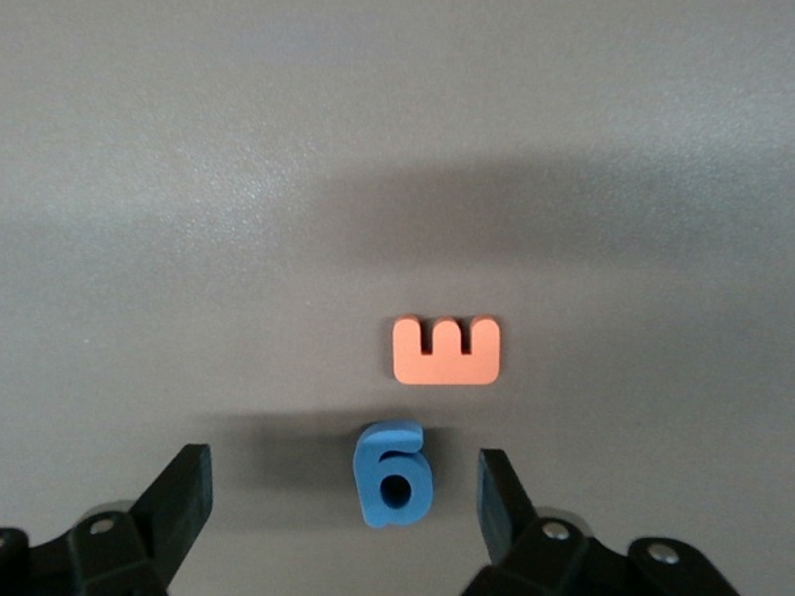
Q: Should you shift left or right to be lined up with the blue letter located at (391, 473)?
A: My answer: right.
